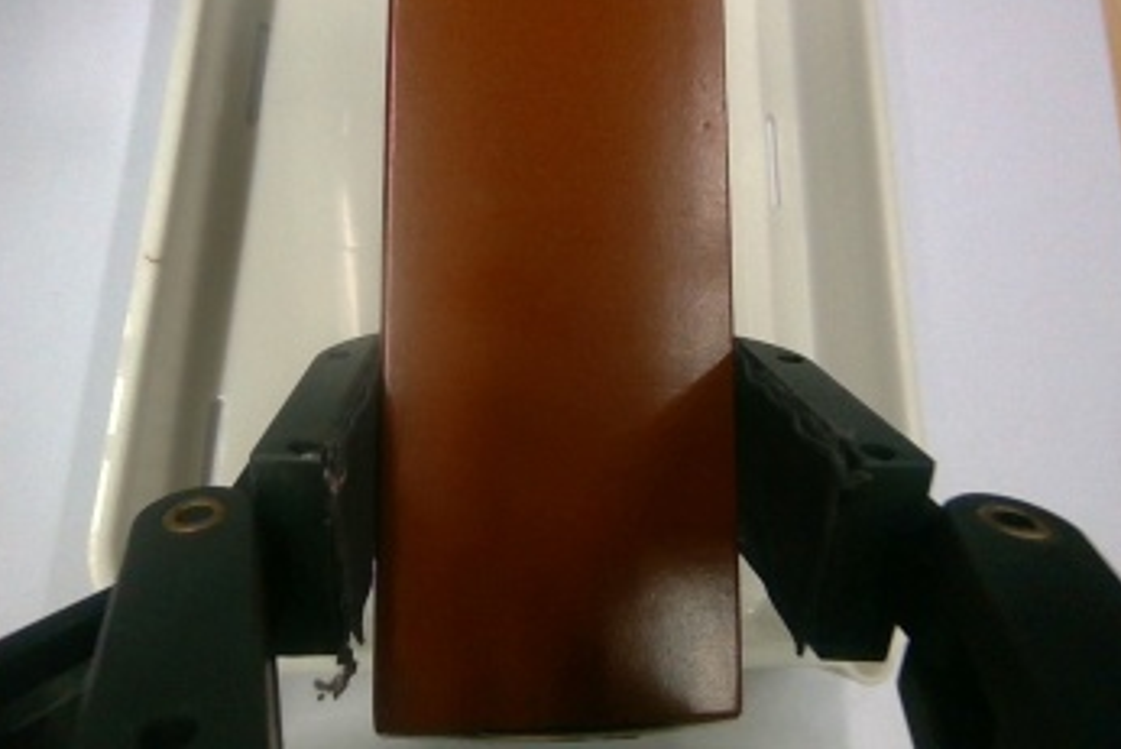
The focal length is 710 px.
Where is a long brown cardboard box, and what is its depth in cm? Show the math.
Position in the image: (555, 296)
Endpoints: (387, 353), (730, 353)
Apparent span = 730 − 387 = 343 px
Real span ≈ 4.0 cm
Distance = focal length × real span / apparent span = 710 × 4.0 / 343 = 8.3 cm
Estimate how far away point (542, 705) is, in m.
0.076
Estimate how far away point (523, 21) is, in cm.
8.2
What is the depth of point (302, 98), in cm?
21.0
